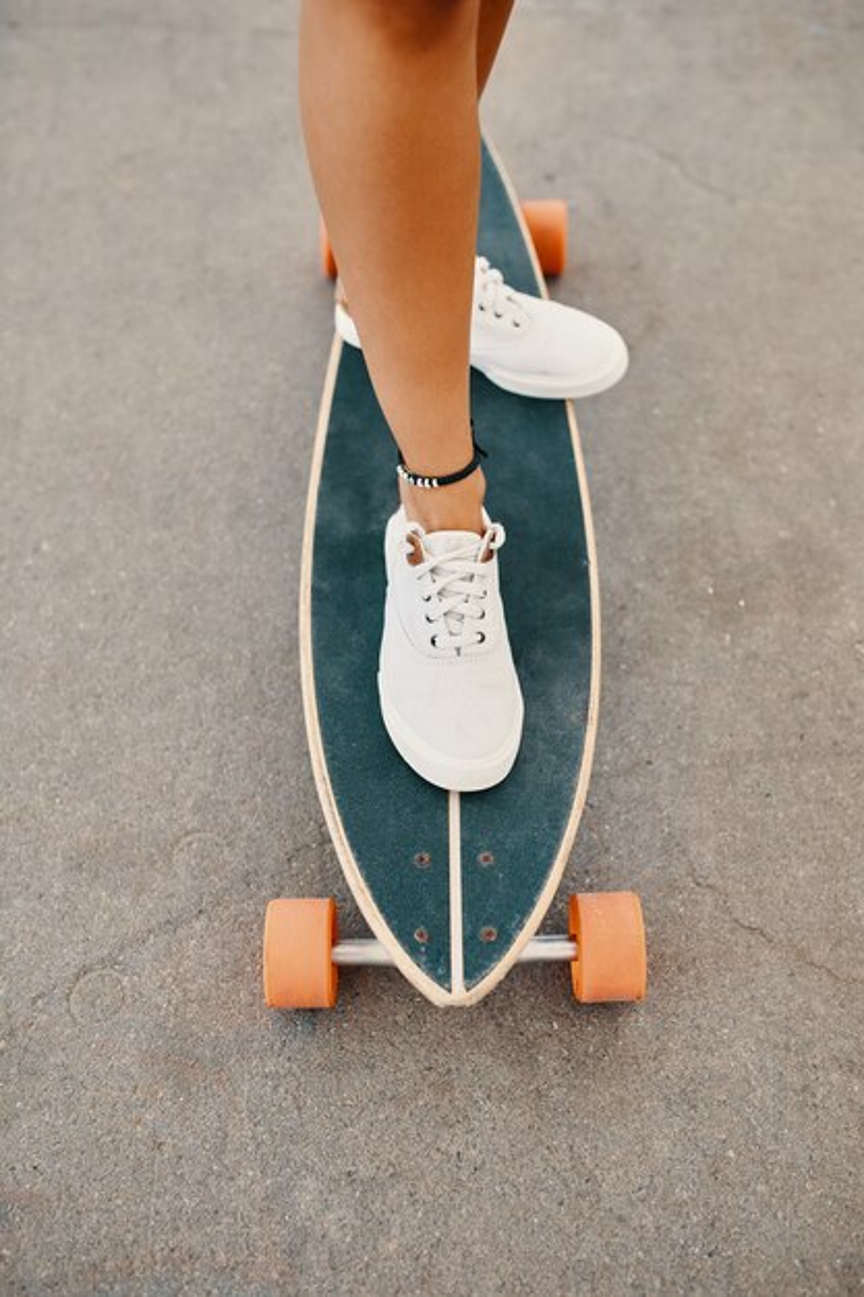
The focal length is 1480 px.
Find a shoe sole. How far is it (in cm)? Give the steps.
Location: (446, 765)
Edges: (388, 732), (508, 773)
Span in the image = √((508 − 388)² + (773 − 732)²) = 127 px
Physical span ≈ 8.5 cm
Depth = focal length × physical span ÷ span in the image = 1480 × 8.5 ÷ 127 = 99.1 cm
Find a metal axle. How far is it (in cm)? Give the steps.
Location: (386, 958)
Edges: (334, 954), (574, 949)
Span in the image = √((574 − 334)² + (954 − 949)²) = 240 px
Physical span ≈ 16.1 cm
Depth = focal length × physical span ÷ span in the image = 1480 × 16.1 ÷ 240 = 99.3 cm
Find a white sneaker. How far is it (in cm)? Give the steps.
Location: (529, 340)
Edges: (336, 293), (626, 365)
Span in the image = √((626 − 336)² + (365 − 293)²) = 299 px
Physical span ≈ 24.0 cm
Depth = focal length × physical span ÷ span in the image = 1480 × 24.0 ÷ 299 = 118.8 cm
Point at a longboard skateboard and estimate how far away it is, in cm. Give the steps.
Location: (369, 798)
Edges: (444, 1003), (487, 146)
Span in the image = √((487 − 444)² + (1003 − 146)²) = 858 px
Physical span ≈ 59.4 cm
Depth = focal length × physical span ÷ span in the image = 1480 × 59.4 ÷ 858 = 102.5 cm
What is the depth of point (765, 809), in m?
1.105
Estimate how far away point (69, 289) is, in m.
1.426
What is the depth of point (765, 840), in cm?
109.1
